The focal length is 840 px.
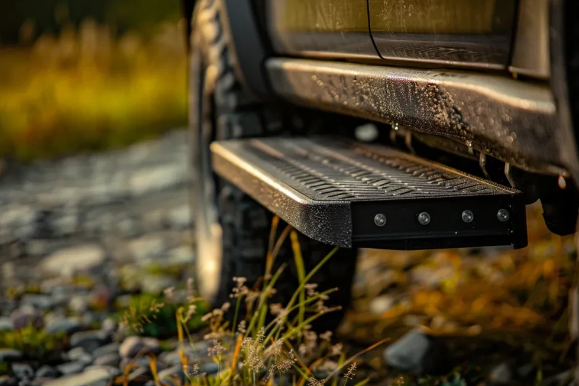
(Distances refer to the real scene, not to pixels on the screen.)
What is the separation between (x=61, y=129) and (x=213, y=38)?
4272 millimetres

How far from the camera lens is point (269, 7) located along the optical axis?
2432 millimetres

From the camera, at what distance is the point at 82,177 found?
18.0ft

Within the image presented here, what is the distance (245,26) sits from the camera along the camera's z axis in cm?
253

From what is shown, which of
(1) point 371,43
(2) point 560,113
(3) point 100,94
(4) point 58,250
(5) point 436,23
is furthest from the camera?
(3) point 100,94

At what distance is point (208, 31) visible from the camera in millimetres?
2722

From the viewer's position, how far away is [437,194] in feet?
5.11

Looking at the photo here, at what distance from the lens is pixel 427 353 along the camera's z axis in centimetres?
236

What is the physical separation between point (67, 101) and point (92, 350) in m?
4.99

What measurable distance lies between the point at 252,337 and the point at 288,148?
0.52 meters

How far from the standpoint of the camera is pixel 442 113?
156cm

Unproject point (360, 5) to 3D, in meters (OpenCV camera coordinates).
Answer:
(0.15, -0.41, 1.83)

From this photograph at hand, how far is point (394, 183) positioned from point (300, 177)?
0.26m

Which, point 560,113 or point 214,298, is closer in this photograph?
point 560,113

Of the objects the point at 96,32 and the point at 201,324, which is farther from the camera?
the point at 96,32

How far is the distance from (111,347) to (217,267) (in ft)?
1.32

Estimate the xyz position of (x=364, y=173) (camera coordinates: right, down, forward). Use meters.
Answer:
(0.16, -0.04, 1.86)

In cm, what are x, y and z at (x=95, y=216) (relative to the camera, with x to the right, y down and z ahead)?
(-101, 12, 441)

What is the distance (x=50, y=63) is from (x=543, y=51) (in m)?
6.94

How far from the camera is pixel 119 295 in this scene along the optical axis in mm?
3117

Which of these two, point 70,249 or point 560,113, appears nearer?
point 560,113

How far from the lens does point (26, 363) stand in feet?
7.85

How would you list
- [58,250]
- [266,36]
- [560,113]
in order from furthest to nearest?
[58,250] > [266,36] > [560,113]
